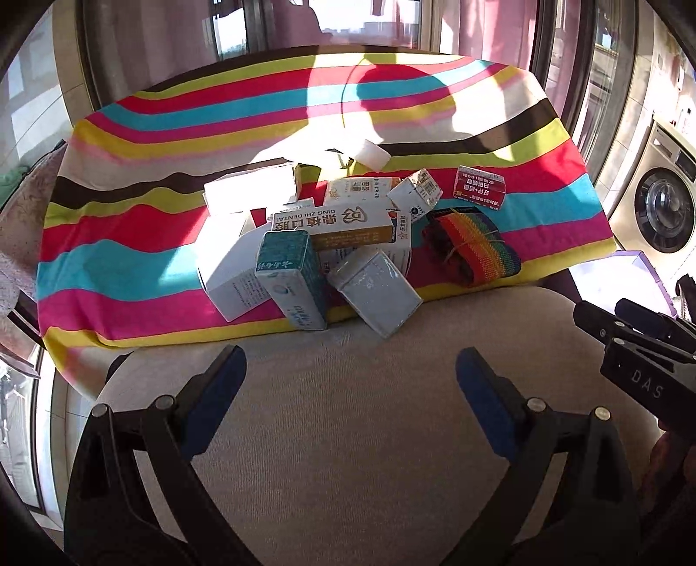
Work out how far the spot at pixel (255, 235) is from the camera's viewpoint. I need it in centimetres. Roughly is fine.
18 centimetres.
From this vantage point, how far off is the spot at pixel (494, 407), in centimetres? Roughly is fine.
7 centimetres.
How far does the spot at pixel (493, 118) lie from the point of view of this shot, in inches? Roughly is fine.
14 inches.
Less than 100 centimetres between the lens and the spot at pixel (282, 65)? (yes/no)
Yes.
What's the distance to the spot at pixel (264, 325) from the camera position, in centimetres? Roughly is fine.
19 centimetres.
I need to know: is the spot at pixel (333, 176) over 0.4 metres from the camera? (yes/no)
No.
